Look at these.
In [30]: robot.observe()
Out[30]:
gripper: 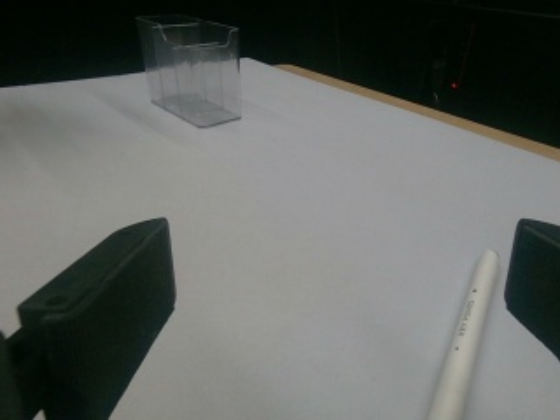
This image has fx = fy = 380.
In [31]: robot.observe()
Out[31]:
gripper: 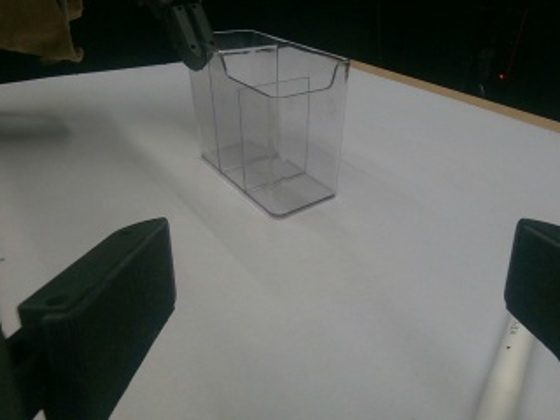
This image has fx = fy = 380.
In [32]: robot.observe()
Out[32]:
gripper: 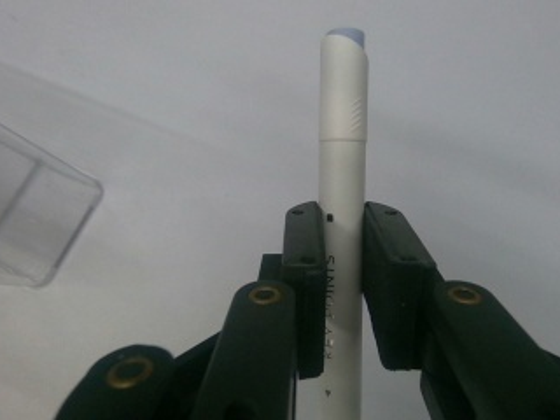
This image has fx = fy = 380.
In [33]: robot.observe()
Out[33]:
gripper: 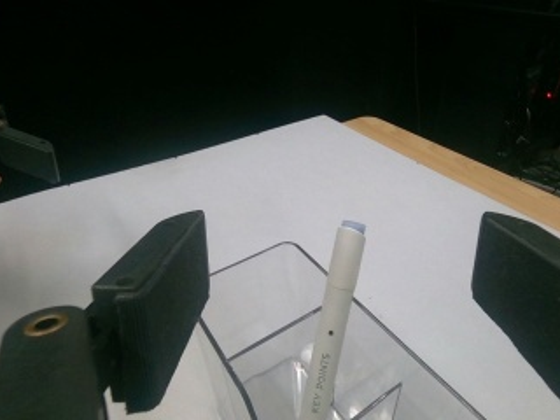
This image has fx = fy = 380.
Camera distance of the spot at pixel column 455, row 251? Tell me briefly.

Somewhere near 33.9 cm.

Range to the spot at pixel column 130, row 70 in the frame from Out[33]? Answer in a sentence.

The camera is 74.8 cm from the spot at pixel column 130, row 70 in the frame from Out[33].

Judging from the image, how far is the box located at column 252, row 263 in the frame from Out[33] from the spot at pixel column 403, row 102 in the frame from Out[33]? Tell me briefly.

Best guess: 141.8 cm.

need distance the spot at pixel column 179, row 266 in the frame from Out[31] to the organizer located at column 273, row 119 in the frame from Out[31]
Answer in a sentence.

My estimate is 10.4 cm.

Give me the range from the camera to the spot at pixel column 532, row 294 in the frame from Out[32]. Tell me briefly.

15.9 cm from the camera.

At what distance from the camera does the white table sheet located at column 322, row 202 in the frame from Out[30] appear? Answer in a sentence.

The white table sheet located at column 322, row 202 in the frame from Out[30] sits about 31.0 cm away.

